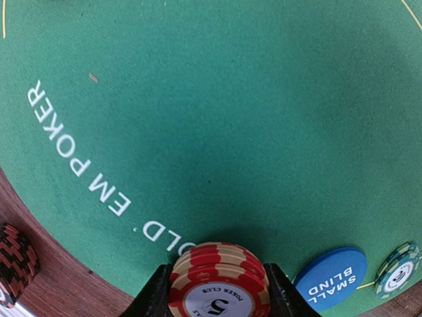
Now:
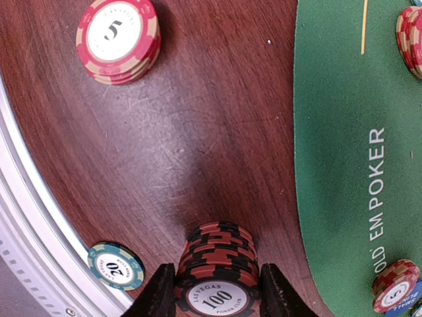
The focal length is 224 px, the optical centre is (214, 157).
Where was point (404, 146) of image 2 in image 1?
[75, 77]
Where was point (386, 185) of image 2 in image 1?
[76, 136]
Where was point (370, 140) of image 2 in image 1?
[32, 102]
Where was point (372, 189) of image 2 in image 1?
[63, 150]
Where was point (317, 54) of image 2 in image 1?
out of view
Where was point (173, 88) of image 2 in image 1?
out of view
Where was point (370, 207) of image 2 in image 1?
[79, 173]
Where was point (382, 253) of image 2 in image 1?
[167, 232]
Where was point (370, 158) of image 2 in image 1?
[40, 119]
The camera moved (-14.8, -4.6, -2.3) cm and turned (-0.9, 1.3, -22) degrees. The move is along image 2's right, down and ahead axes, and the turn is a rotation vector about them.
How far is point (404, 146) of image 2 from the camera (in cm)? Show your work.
Match in image 1: (75, 77)
Lens distortion: too large to triangulate
Estimated depth ≈ 9.4 cm
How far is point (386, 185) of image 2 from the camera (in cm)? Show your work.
Match in image 1: (76, 136)
Lens distortion: too large to triangulate
Estimated depth ≈ 10.1 cm
